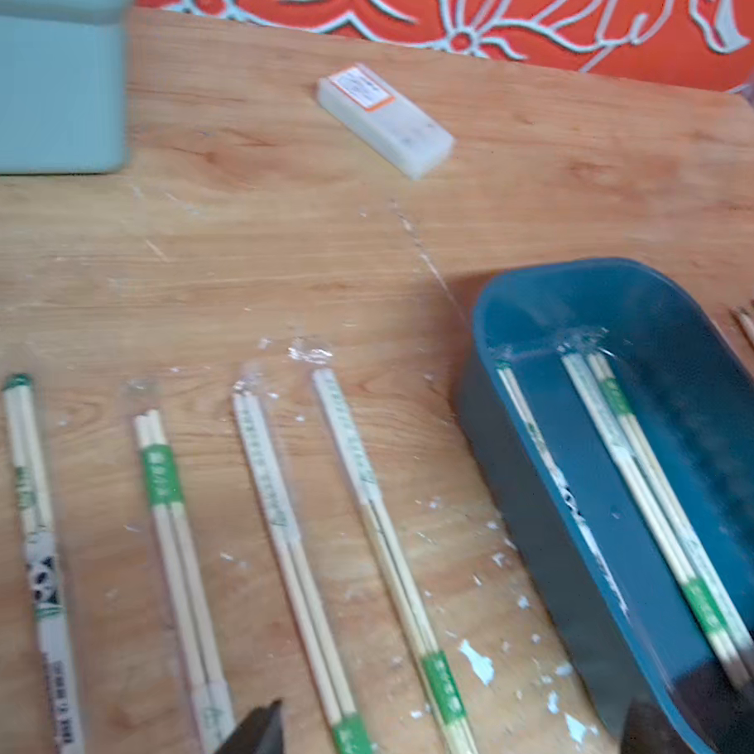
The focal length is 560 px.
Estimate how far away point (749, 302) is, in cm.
48.5
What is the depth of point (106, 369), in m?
0.265
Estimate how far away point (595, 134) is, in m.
0.545
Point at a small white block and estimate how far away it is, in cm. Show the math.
Pixel: (357, 95)
Endpoints: (331, 75), (440, 163)
Apparent size = √((440 - 331)² + (163 - 75)²) = 140 px
True size ≈ 10.5 cm
Depth = focal length · true size / apparent size = 560 · 10.5 / 140 = 42.0 cm
